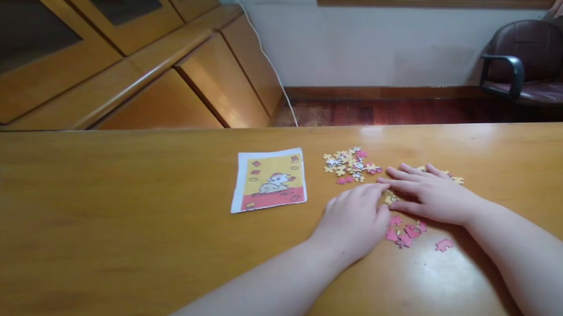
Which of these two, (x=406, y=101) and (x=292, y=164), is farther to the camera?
(x=406, y=101)

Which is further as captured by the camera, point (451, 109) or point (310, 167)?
point (451, 109)

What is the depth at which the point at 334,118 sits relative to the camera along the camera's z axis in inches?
65.08

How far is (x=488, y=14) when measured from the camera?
104.6 centimetres

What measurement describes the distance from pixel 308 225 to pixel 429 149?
0.28 meters

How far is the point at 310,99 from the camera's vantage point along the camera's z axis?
1.84 metres

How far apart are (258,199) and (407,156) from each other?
266 mm

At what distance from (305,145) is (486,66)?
1424 mm

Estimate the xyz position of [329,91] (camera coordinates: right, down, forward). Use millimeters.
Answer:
(332, -660, 1806)

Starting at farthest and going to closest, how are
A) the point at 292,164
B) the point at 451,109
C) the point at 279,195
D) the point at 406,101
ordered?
the point at 406,101
the point at 451,109
the point at 292,164
the point at 279,195

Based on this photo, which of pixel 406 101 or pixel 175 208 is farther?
pixel 406 101

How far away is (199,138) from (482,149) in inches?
22.11

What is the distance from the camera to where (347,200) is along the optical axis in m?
0.30

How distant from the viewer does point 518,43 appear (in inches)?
38.72

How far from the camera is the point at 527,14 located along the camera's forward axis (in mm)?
952

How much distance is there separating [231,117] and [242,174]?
2.735 feet

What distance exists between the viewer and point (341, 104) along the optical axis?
1.73m

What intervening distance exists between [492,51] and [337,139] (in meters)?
1.43

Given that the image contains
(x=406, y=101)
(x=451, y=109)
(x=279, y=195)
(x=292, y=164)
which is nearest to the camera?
(x=279, y=195)

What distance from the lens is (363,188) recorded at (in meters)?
0.31

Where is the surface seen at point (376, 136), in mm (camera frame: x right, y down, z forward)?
(179, -58, 461)

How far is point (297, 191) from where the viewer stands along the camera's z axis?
15.97 inches

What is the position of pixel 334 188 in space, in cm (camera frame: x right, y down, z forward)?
(8.0, 6.6, 39.0)
